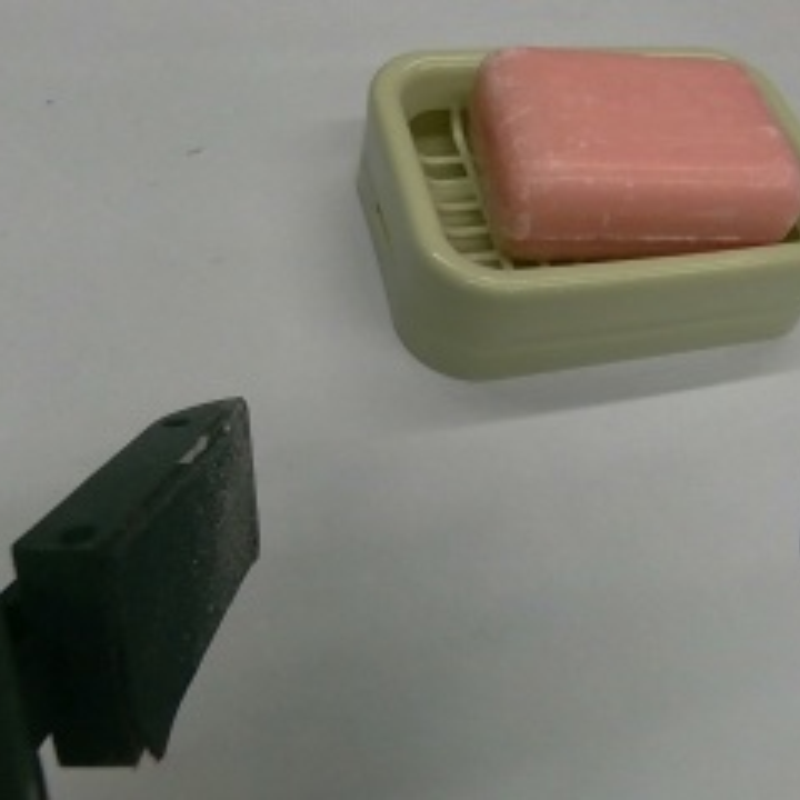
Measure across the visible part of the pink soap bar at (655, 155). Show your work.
True size ≈ 7.7 cm
Endpoints: (478, 155), (795, 155)
Size in pixels = 795 - 478 = 317 px
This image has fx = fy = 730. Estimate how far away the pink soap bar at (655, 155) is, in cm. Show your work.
Depth = focal length × true size / size in pixels = 730 × 7.7 / 317 = 17.7 cm
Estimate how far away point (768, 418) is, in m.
0.191
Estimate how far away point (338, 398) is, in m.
0.173
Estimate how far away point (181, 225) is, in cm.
19.1
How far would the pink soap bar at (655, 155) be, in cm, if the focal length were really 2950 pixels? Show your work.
Depth = focal length × true size / size in pixels = 2950 × 7.7 / 317 = 71.7 cm
